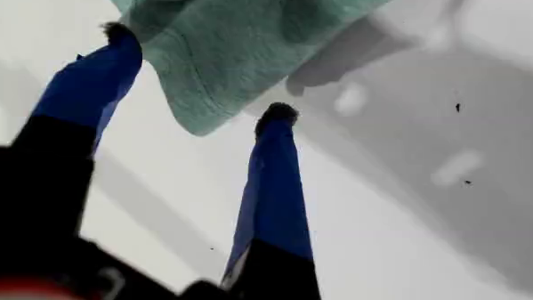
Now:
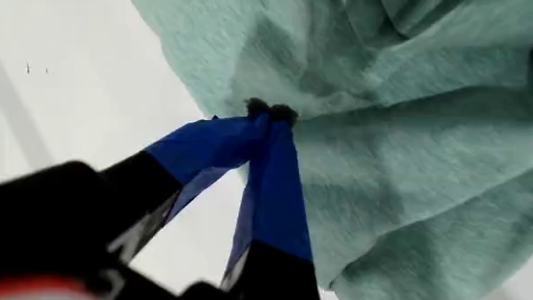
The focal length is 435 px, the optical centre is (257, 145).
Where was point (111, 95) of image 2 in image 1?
out of view
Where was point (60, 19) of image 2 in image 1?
out of view
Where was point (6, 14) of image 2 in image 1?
out of view
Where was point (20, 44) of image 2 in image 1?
out of view
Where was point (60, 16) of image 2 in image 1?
out of view
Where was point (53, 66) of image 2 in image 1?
out of view
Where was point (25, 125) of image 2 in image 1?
out of view
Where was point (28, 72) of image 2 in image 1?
out of view
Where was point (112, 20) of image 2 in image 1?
out of view
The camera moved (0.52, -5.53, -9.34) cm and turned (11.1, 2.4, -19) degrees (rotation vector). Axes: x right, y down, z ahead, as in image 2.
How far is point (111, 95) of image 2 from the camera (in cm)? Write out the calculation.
In image 1: out of view, so can't triangulate
Depth by eye ≈ 25.4 cm
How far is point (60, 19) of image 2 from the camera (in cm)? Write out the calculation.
In image 1: out of view, so can't triangulate
Depth by eye ≈ 25.9 cm
